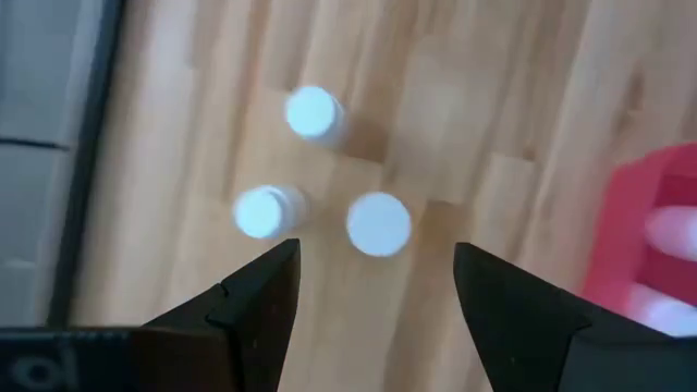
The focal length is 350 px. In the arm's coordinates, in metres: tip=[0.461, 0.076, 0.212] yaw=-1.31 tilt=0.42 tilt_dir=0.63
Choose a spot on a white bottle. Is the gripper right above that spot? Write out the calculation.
White bottle: pixel (272, 207)
Where the gripper would land: (399, 235)
Offset right in the image ≈ -0.089 m
Offset up in the image ≈ 0.021 m
Image right, in the arm's axes = (cos(yaw), sin(yaw)) = (cos(-1.31), sin(-1.31)) = (0.258, -0.966)
Image up, in the arm's axes = (-sin(yaw), cos(yaw)) = (0.966, 0.258)
Move = offset right × image right + offset up × image up = -0.089 × (0.258, -0.966) + 0.021 × (0.966, 0.258) = (-0.003, 0.091) m
Target = tip + move = (0.461, 0.076) + (-0.003, 0.091) = (0.458, 0.167) m
Distance to move = √((-0.003)² + 0.091²) = 0.091 m
Lined up (within 0.02 m)? 0.091 ≥ 0.02, so no
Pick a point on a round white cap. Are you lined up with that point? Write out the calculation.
Round white cap: pixel (378, 221)
Where the gripper would land: (399, 235)
Offset right in the image ≈ -0.014 m
Offset up in the image ≈ 0.010 m
Image right, in the arm's axes = (cos(yaw), sin(yaw)) = (cos(-1.31), sin(-1.31)) = (0.258, -0.966)
Image up, in the arm's axes = (-sin(yaw), cos(yaw)) = (0.966, 0.258)
Move = offset right × image right + offset up × image up = -0.014 × (0.258, -0.966) + 0.010 × (0.966, 0.258) = (0.006, 0.016) m
Target = tip + move = (0.461, 0.076) + (0.006, 0.016) = (0.467, 0.092) m
Distance to move = √(0.006² + 0.016²) = 0.017 m
Lined up (within 0.02 m)? 0.017 < 0.02, so yes
